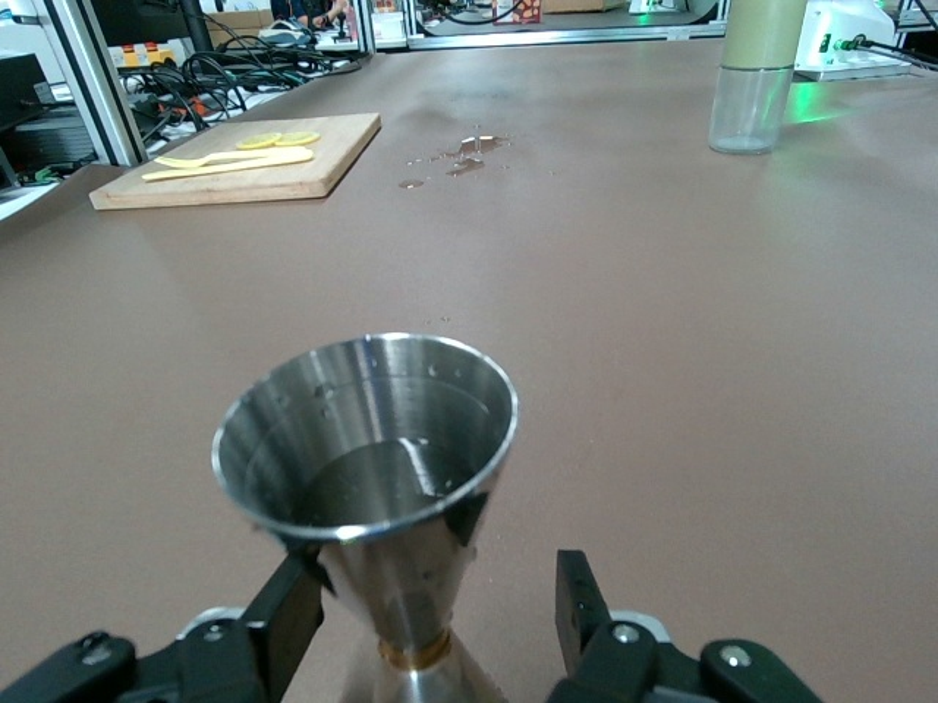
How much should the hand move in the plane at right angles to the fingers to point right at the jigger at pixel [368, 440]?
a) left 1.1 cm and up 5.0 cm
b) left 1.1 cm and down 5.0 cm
a

